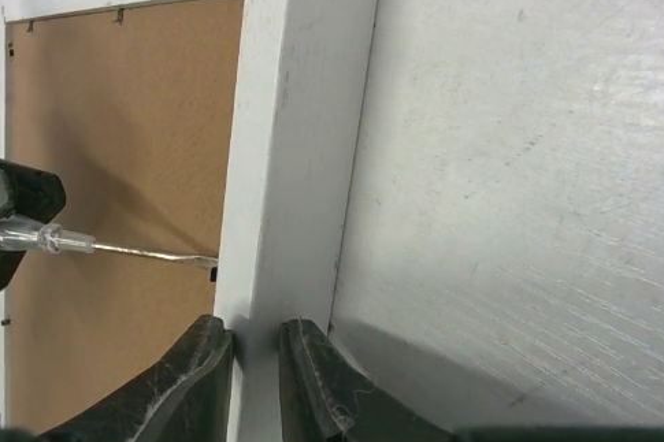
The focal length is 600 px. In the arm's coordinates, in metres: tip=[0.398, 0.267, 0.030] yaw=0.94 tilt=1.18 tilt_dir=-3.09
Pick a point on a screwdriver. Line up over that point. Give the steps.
Screwdriver: pixel (18, 236)
Going straight down, the gripper lands at: (254, 329)
Error right in the picture ≈ -0.100 m
Error up in the picture ≈ 0.021 m
Picture right, in the arm's axes = (cos(yaw), sin(yaw)) = (cos(0.94), sin(0.94)) = (0.590, 0.808)
Picture up, in the arm's axes = (-sin(yaw), cos(yaw)) = (-0.808, 0.590)
Move = error right × picture right + error up × picture up = -0.100 × (0.590, 0.808) + 0.021 × (-0.808, 0.590) = (-0.076, -0.068) m
New position = tip + move = (0.398, 0.267) + (-0.076, -0.068) = (0.322, 0.199) m
Distance to move = √((-0.076)² + (-0.068)²) = 0.102 m
Lined up already (within 0.02 m)? 0.102 ≥ 0.02, so no
